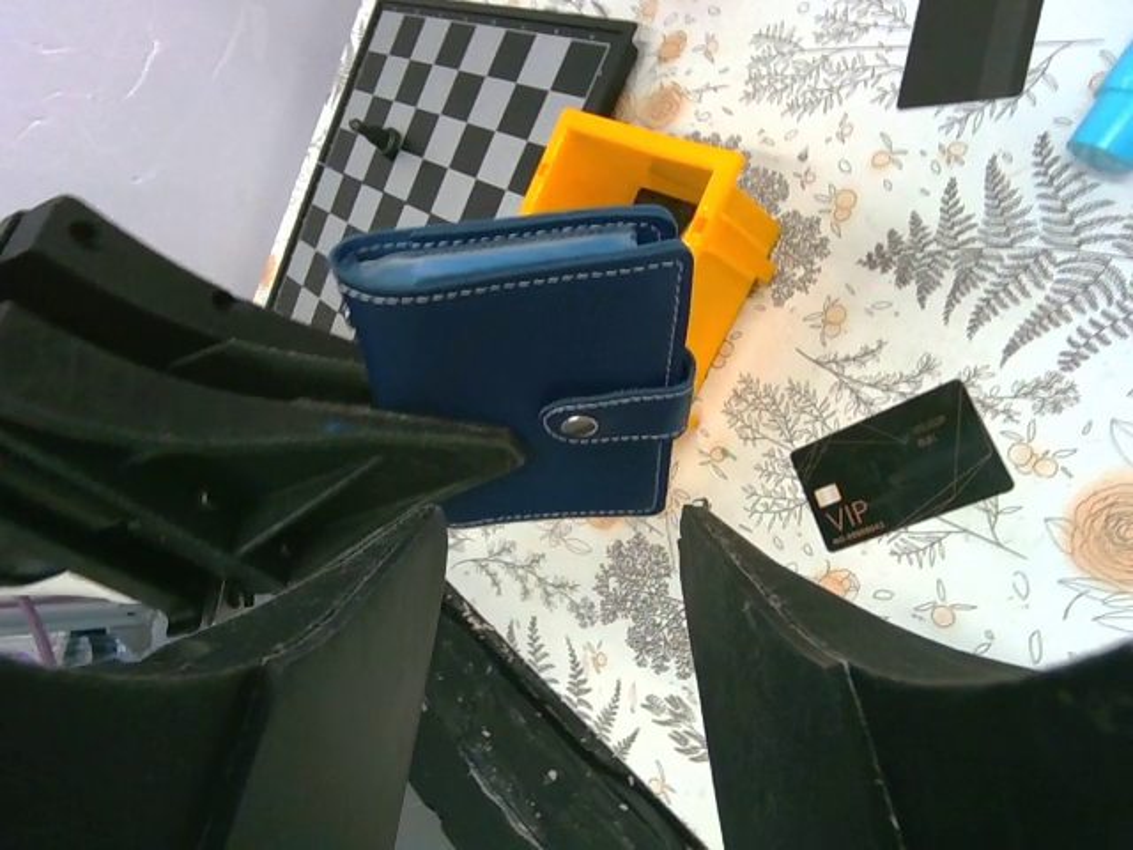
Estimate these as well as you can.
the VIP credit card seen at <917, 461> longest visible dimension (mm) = 83
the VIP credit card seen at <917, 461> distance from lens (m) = 0.315
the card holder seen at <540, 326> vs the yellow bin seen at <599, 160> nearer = card holder
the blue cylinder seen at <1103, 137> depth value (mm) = 265
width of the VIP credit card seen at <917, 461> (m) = 0.052
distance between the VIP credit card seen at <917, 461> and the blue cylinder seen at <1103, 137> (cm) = 14.5
